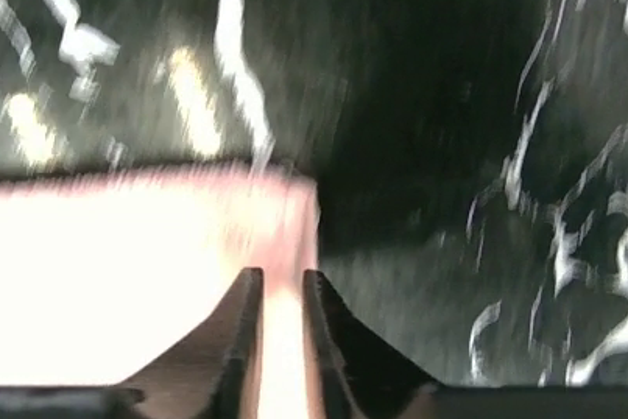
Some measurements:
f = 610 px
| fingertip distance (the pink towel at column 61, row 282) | 0.066 m |
